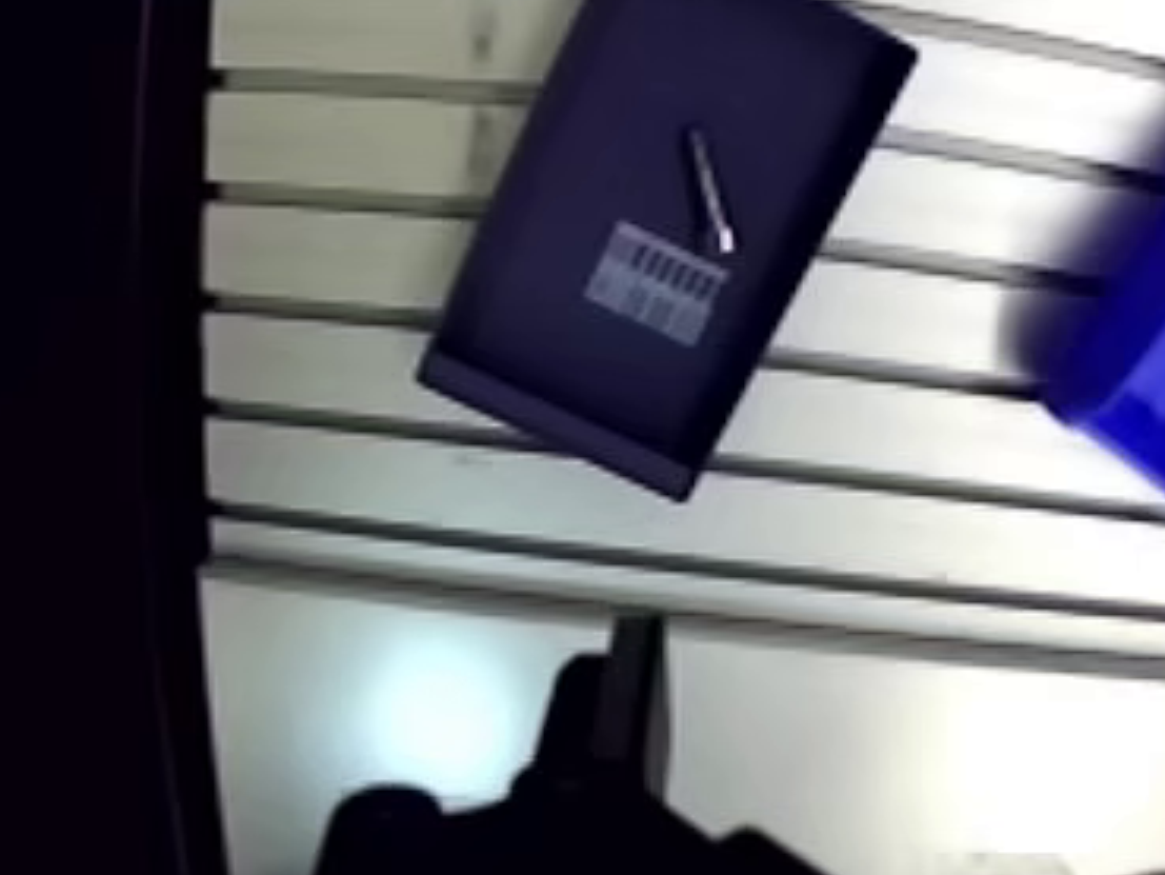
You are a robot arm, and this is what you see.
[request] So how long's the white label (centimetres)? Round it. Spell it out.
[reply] five centimetres
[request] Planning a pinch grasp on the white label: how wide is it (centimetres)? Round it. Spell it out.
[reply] four centimetres
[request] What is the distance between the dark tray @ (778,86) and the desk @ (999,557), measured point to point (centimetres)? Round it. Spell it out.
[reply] twenty-three centimetres
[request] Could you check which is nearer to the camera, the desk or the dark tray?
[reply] the dark tray
